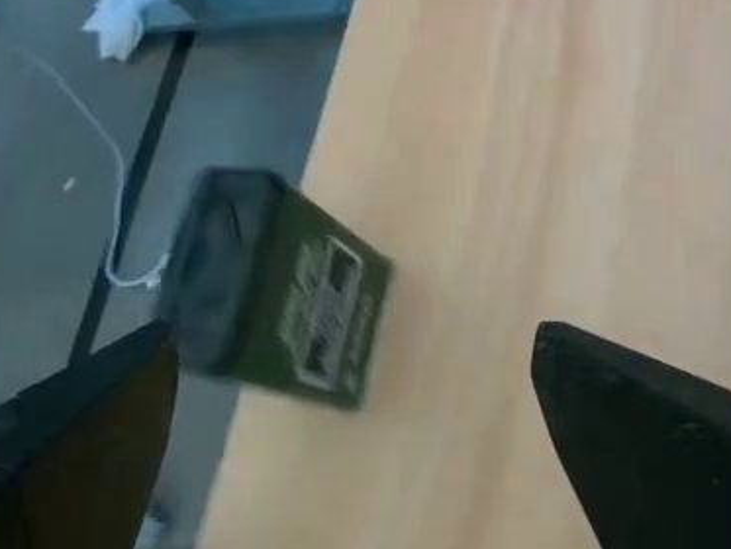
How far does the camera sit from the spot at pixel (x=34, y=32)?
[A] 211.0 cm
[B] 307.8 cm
A
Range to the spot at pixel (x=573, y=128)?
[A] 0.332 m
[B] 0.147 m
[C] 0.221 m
C
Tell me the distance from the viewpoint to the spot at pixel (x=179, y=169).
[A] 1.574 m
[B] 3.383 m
A
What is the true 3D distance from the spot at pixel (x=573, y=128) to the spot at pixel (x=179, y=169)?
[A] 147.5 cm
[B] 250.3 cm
A
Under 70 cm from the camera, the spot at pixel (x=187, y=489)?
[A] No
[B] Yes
A
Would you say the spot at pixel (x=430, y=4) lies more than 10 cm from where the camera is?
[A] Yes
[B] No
A
